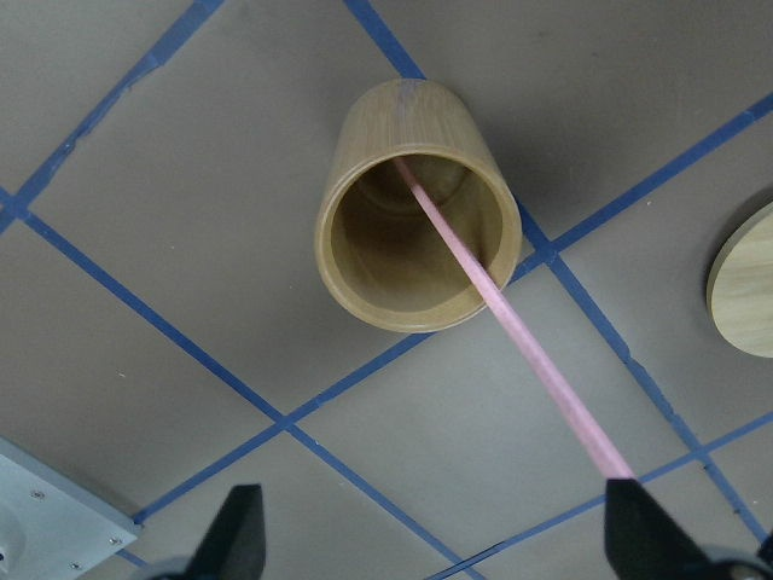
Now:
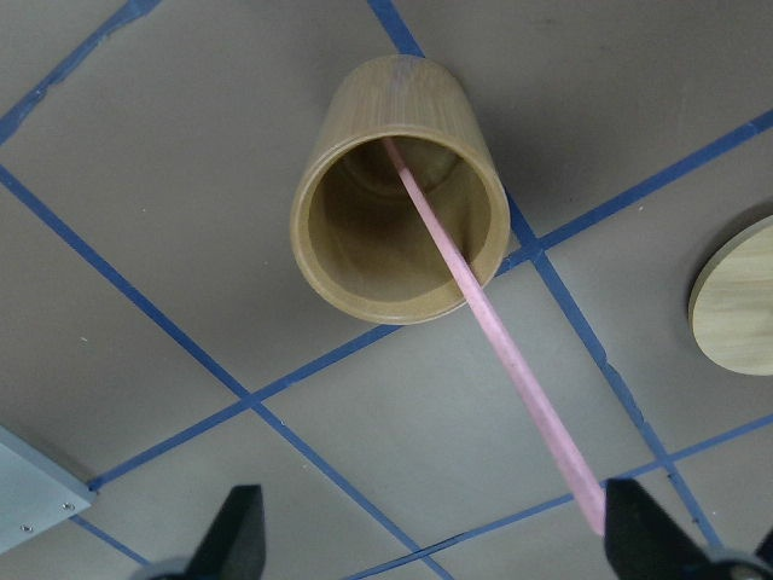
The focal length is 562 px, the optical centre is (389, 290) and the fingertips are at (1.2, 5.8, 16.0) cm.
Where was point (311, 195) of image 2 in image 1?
[331, 217]
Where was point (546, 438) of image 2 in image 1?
[574, 426]
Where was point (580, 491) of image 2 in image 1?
[612, 473]
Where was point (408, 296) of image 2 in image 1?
[430, 305]
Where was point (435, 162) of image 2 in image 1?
[445, 176]
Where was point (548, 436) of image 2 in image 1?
[576, 424]
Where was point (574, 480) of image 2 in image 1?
[604, 464]
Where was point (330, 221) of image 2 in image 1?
[350, 241]
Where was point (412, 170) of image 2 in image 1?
[424, 186]
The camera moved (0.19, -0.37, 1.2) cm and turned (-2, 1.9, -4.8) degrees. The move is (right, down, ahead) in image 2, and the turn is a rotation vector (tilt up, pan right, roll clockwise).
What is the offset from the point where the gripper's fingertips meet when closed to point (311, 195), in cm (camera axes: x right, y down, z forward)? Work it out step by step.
Same point in image 1: (331, 217)
Lens distortion: small
With the camera's turn undone = (331, 217) rotated by (2, -1.9, 4.8) degrees = (319, 191)
Shift in x = 319 − 311 = 8 px, too small to triangulate
Depth ≈ 20.6 cm
Right of the camera = (x − centre x) × depth ÷ focal length = (311 − 389) × 20.6 ÷ 562 = -2.9 cm
Down from the camera = (y − centre y) × depth ÷ focal length = (195 − 290) × 20.6 ÷ 562 = -3.5 cm
From the fingertips = (right, down, depth) − fingertips = (-2.9, -3.5, 20.6) − (1.2, 5.8, 16.0) = (-4.1, -9.3, 4.6) cm
Between the fingers? no
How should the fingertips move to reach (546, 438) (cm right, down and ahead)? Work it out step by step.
Same point in image 1: (574, 426)
Lens distortion: small
With the camera's turn undone = (574, 426) rotated by (2, -1.9, 4.8) degrees = (541, 418)
Shift in y = 418 − 438 = -20 px
Pixels from centre = 418 − 290 = 128 px
Depth = (focal length × move down − pixels from centre × move ahead) ÷ shift = (562 × (-0.37) − 128 × 1.2) ÷ (-20) = (-207.94 − 153.6) ÷ (-20) = -361.54 ÷ (-20) = 18.1 cm
Right of the camera = (x − centre x) × depth ÷ focal length = (546 − 389) × 18.1 ÷ 562 = 5.1 cm
Down from the camera = (y − centre y) × depth ÷ focal length = (438 − 290) × 18.1 ÷ 562 = 4.8 cm
From the fingertips = (right, down, depth) − fingertips = (5.1, 4.8, 18.1) − (1.2, 5.8, 16.0) = (3.9, -1.0, 2.1) cm
Between the fingers? no
